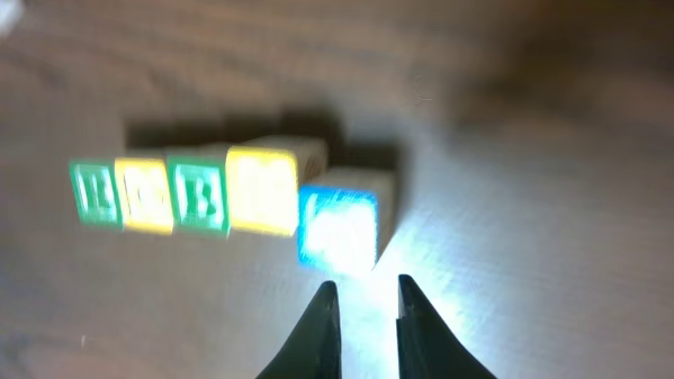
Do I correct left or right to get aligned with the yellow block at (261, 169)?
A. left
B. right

A

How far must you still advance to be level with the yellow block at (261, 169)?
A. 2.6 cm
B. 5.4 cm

B

